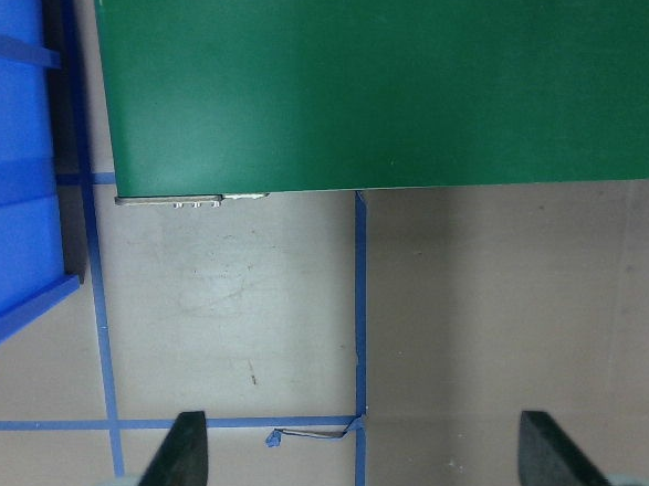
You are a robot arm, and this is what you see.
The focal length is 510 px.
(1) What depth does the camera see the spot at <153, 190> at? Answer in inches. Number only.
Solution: 15.0
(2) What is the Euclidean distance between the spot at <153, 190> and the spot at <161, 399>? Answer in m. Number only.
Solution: 0.225
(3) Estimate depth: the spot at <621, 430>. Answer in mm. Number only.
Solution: 505
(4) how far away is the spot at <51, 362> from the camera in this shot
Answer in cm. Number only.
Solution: 48.9
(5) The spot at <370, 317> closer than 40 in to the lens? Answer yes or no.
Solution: yes
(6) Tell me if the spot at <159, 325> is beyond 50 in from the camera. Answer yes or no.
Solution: no
